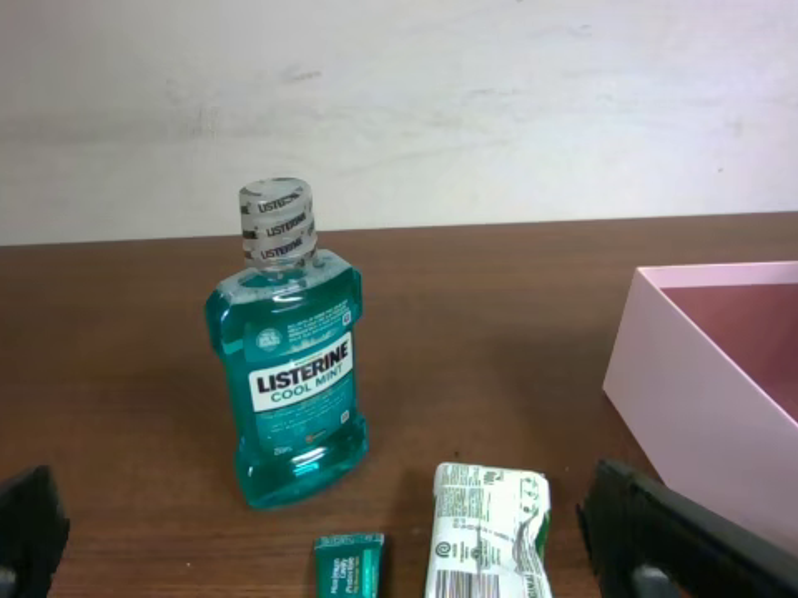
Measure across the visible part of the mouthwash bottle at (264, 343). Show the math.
Real size ≈ 6.7 cm
Edges: (213, 347), (353, 337)
Size in the image = √((353 − 213)² + (347 − 337)²) = 140 px
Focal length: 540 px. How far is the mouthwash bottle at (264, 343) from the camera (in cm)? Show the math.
Distance = focal length × real size ÷ size in the image = 540 × 6.7 ÷ 140 = 25.8 cm
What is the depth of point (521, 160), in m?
0.58
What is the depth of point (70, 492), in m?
0.31
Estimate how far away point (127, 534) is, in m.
0.29
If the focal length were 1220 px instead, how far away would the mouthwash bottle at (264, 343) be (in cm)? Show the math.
Distance = focal length × real size ÷ size in the image = 1220 × 6.7 ÷ 140 = 58.4 cm
